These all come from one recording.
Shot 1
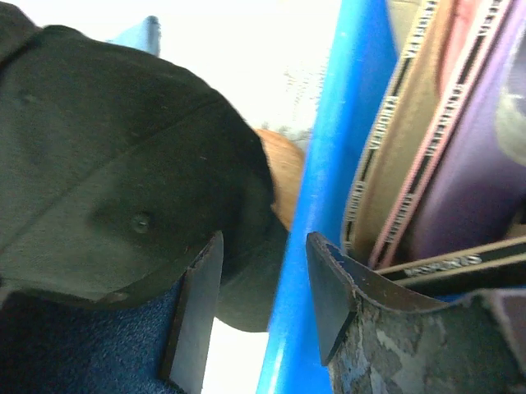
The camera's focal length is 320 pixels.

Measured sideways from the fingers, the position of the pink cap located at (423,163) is 59mm right.
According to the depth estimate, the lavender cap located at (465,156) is 119mm from the camera.
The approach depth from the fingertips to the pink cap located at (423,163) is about 6mm.
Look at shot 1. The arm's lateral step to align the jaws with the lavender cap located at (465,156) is 75mm right.
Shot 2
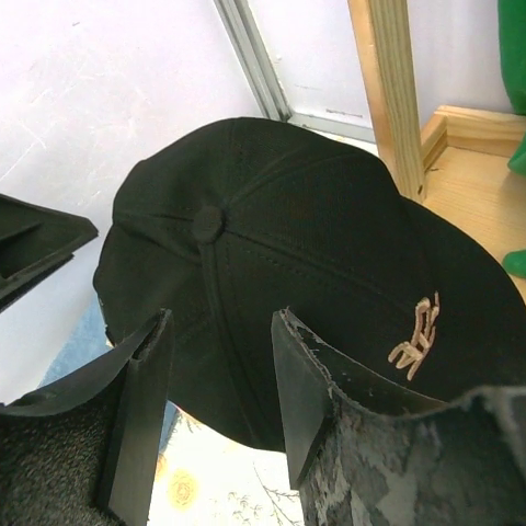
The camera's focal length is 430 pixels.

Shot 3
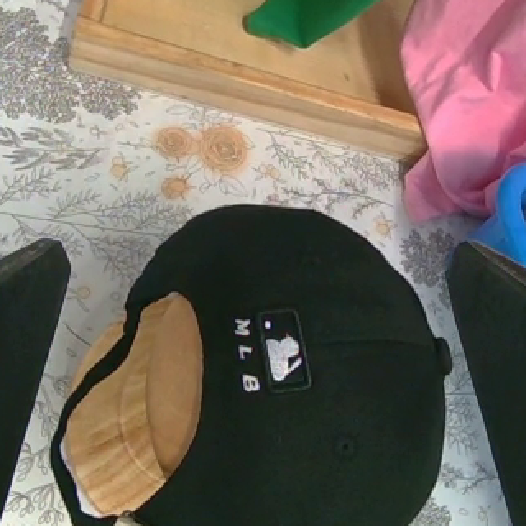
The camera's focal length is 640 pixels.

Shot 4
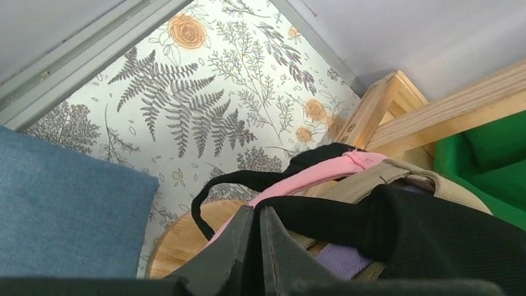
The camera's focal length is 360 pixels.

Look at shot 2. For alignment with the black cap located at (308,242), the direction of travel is right.
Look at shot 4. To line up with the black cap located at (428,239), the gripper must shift right.
